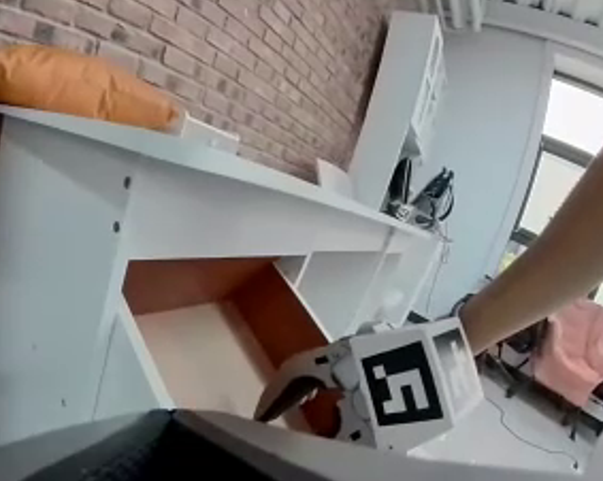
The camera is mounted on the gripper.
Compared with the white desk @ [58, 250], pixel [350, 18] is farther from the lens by 128.1 cm.
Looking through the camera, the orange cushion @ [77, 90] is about 41.9 cm away.
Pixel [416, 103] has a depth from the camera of 181.5 cm.
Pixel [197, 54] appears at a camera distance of 80.9 cm.
